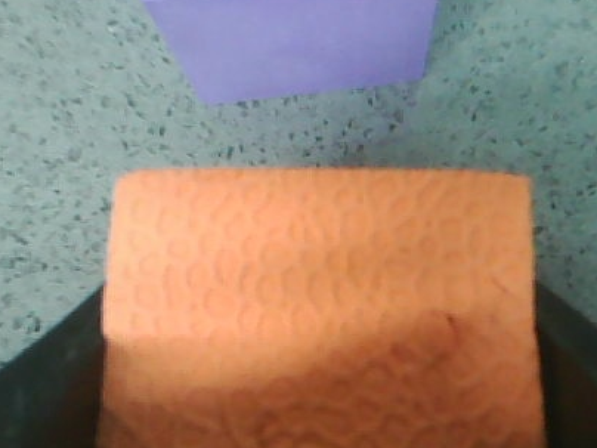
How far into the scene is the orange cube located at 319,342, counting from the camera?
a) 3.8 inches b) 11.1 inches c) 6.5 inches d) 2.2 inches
a
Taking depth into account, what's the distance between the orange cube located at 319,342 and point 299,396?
0.3 inches
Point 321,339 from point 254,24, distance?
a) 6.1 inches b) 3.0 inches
b
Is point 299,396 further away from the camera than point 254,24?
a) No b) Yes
a
